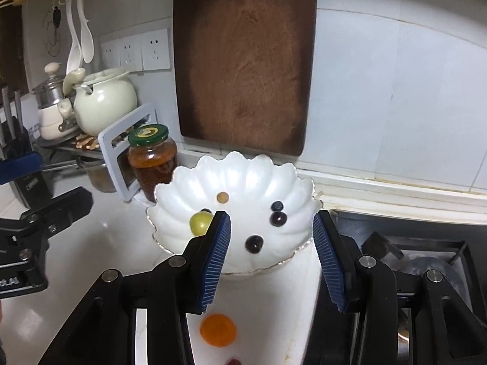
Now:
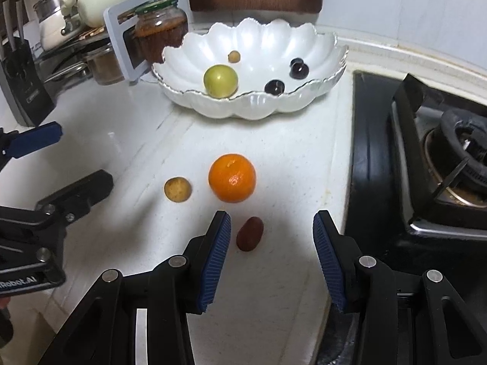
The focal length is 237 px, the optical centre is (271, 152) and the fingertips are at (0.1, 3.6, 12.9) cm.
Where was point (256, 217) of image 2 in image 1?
[235, 360]
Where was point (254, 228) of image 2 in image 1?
out of view
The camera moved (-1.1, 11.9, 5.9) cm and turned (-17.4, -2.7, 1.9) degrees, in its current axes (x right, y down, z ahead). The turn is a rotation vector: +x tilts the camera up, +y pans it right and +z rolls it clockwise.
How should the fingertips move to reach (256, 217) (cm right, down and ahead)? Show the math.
Same point in image 1: (235, 360)
Lens distortion: too large to triangulate
Estimated depth ~ 20.0 cm
Right of the camera ~ -1.3 cm
Down from the camera ~ 5.7 cm
From the fingertips = (right, down, depth) - fingertips = (-1.3, 5.7, 20.0) - (0.1, 3.6, 12.9) = (-1.4, 2.1, 7.1) cm
If I closed now, would that point be between the fingertips? no
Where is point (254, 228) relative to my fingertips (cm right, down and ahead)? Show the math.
Same point in image 1: out of view, so can't triangulate
Estimated depth ~ 19.1 cm
Right of the camera ~ -1.4 cm
Down from the camera ~ 6.3 cm
From the fingertips = (right, down, depth) - fingertips = (-1.4, 6.3, 19.1) - (0.1, 3.6, 12.9) = (-1.5, 2.7, 6.2) cm
If I closed now, would that point be between the fingertips? no
